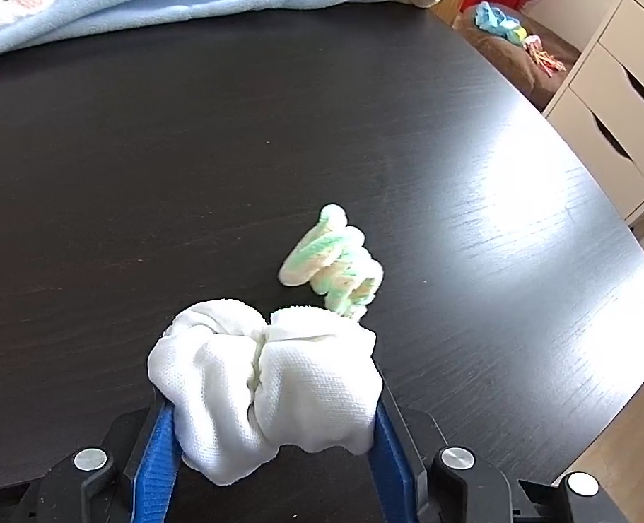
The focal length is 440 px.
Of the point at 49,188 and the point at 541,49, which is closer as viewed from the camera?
the point at 49,188

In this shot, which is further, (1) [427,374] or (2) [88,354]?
(1) [427,374]

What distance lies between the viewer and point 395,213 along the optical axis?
0.741ft

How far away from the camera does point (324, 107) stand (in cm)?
25.8

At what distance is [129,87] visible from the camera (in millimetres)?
234

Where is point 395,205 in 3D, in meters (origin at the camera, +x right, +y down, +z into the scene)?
(0.040, -0.030, 0.229)

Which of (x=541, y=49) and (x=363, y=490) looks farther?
(x=541, y=49)

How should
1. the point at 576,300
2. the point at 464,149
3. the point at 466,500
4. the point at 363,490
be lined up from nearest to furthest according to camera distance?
1. the point at 466,500
2. the point at 363,490
3. the point at 576,300
4. the point at 464,149

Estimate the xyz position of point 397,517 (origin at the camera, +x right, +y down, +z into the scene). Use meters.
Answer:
(0.016, 0.050, 0.074)

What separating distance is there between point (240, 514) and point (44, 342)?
0.104m

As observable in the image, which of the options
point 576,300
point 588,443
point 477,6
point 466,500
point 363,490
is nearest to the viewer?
point 466,500

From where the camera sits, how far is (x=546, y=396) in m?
0.192

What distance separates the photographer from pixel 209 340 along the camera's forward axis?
0.341 ft

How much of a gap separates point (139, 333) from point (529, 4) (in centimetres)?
178.9

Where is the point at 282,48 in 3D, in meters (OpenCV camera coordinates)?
(-0.025, -0.153, 0.286)

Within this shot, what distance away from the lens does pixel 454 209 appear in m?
0.239

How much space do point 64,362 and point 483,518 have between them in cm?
15.7

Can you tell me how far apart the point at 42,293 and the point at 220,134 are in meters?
0.127

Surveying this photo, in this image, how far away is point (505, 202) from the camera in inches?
9.97

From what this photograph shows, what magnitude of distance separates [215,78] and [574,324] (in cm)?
26.3

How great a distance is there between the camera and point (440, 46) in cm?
34.4

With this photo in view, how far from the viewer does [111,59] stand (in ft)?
0.806

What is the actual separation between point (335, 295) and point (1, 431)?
0.148 metres
